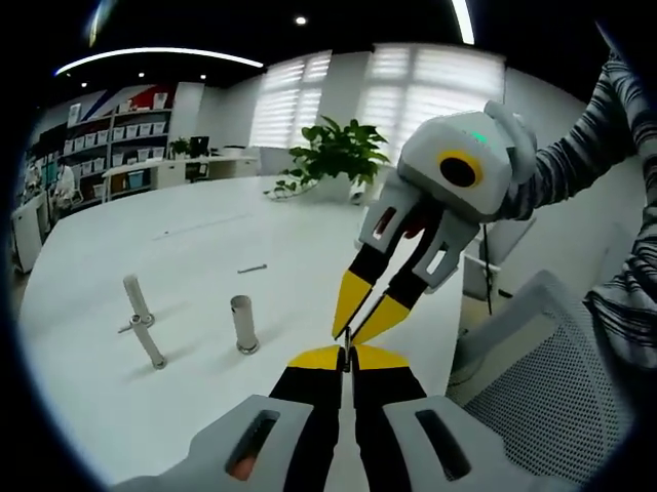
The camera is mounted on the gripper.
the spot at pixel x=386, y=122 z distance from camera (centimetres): 227
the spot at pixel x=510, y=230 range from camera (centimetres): 102
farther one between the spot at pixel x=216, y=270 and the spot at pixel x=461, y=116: spot at pixel x=216, y=270
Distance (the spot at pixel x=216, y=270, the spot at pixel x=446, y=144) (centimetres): 35
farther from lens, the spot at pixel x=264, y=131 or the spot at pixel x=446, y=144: spot at pixel x=264, y=131
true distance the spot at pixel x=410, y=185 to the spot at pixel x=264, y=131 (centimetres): 426
